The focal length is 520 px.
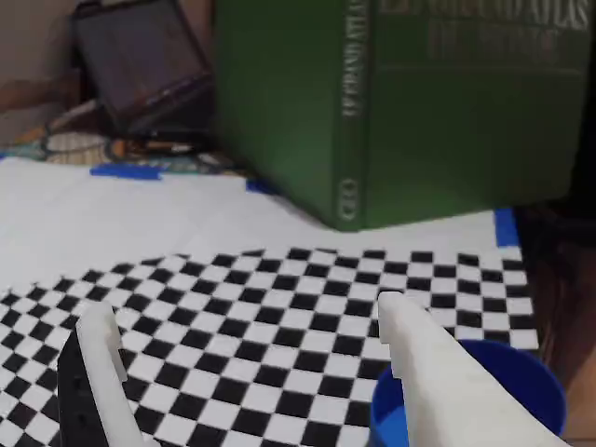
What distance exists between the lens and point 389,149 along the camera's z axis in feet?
1.44

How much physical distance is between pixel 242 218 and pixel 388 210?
14.0 centimetres

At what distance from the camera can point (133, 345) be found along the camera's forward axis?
1.039 feet

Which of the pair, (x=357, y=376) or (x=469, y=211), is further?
(x=469, y=211)

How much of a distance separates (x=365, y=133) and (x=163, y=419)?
28.0cm

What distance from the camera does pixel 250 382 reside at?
0.968 ft

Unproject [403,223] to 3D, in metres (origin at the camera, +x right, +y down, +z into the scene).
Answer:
(0.065, 0.003, 0.482)

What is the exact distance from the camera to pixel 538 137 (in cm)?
48.5

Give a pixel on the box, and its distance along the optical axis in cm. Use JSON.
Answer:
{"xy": [527, 376], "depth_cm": 25.6}

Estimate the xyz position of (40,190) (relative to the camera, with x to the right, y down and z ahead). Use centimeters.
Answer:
(-37.7, -3.8, 55.0)

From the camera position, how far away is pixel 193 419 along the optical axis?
264 mm

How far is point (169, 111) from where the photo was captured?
2.545 ft

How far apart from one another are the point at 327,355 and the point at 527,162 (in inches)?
12.13

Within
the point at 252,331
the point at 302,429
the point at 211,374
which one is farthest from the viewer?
the point at 252,331

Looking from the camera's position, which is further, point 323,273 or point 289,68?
point 289,68

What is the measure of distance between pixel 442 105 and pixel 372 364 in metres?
0.24

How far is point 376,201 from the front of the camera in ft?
1.51

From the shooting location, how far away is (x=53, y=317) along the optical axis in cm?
33.4
